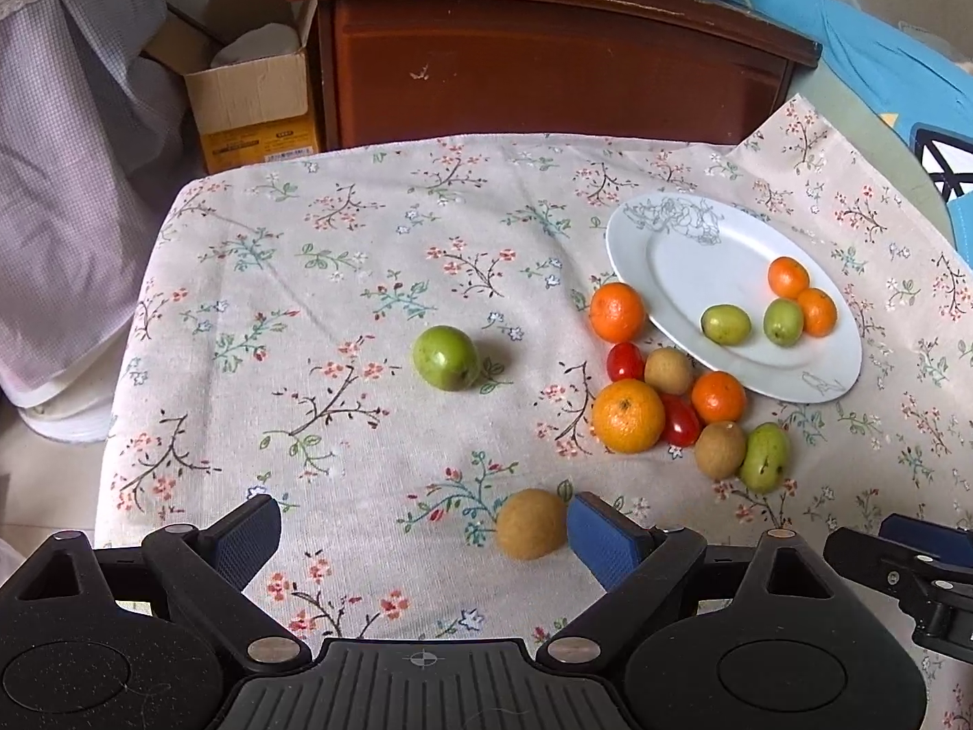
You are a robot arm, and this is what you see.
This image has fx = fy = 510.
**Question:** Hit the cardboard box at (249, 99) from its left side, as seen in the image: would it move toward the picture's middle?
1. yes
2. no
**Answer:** 1.

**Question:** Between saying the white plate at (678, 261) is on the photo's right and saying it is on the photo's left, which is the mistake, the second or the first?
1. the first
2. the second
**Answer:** 2.

